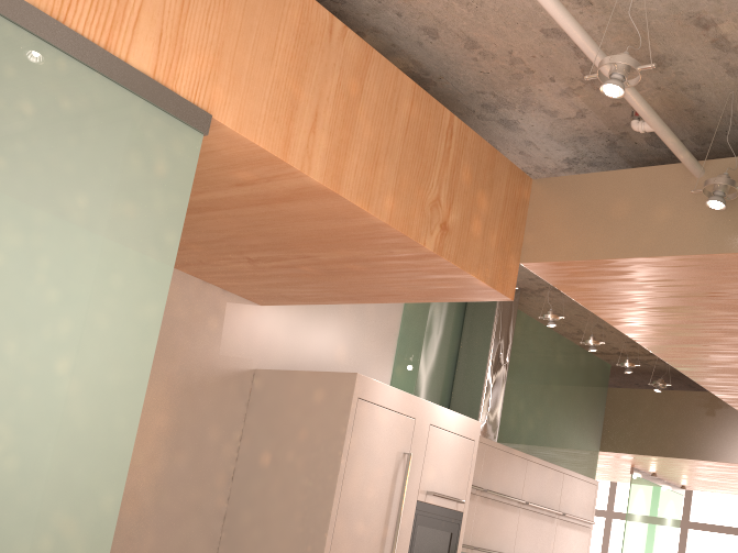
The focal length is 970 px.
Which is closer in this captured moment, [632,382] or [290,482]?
[290,482]

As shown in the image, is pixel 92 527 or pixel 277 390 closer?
pixel 92 527

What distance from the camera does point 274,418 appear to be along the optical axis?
198 inches

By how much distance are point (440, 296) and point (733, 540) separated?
8.88 m

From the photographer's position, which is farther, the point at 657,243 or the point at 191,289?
the point at 191,289

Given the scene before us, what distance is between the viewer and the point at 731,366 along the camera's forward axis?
542 centimetres

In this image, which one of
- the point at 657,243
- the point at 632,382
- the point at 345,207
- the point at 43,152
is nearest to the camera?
the point at 43,152

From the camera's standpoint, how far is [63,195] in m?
2.55

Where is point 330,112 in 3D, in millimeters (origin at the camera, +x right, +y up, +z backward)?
(-132, 556, -3384)

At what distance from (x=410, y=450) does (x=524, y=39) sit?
90.2 inches

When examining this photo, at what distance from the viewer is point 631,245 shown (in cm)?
403

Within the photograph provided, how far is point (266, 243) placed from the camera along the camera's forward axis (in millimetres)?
4131

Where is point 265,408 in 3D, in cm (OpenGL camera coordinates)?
(-55, -70, -509)

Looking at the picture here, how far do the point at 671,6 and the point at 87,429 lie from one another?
2348 millimetres

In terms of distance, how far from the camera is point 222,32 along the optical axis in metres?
3.01

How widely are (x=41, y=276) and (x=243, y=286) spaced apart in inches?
96.9

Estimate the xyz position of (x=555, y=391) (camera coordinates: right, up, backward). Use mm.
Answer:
(1508, -932, -7801)

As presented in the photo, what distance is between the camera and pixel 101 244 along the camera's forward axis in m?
2.63

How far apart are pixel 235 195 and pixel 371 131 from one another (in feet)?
1.79

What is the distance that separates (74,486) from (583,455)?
6268 mm

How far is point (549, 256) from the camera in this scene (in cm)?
426

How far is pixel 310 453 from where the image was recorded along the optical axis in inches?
189

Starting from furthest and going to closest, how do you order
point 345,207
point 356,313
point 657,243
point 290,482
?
point 356,313, point 290,482, point 657,243, point 345,207
